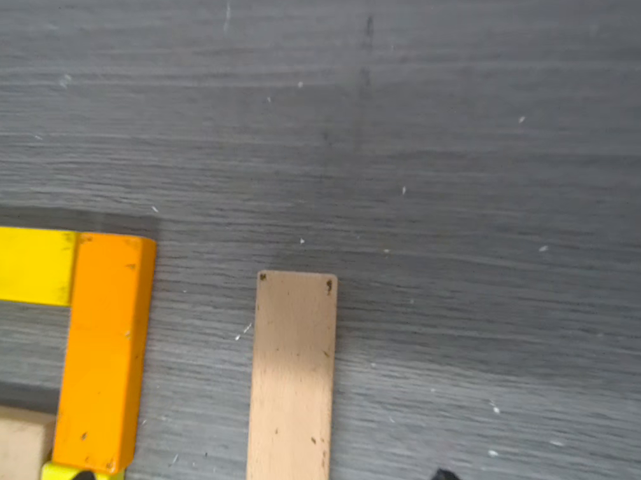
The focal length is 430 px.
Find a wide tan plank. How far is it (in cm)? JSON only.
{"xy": [296, 298], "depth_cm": 15.8}
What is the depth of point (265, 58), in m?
0.187
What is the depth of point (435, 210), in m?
0.165
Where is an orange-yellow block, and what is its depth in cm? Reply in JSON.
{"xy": [113, 266], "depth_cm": 17.4}
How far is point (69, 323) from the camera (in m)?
0.191
